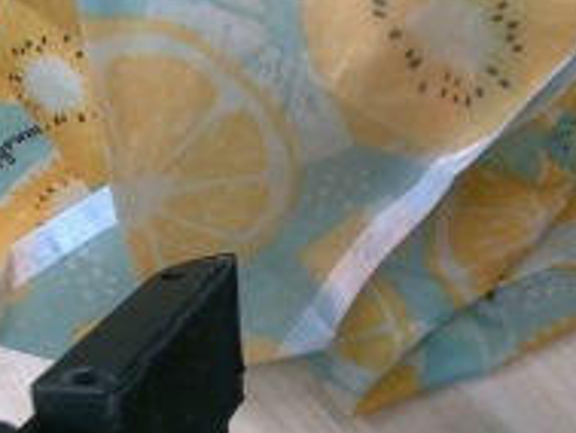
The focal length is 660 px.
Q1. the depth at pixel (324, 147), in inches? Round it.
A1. 4 in

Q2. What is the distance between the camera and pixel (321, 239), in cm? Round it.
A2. 12 cm

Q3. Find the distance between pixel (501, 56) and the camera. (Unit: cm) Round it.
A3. 11 cm

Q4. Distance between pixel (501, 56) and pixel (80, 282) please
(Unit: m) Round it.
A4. 0.09 m

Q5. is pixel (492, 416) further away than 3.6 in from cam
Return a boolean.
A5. True

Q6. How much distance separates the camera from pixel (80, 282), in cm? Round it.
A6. 13 cm

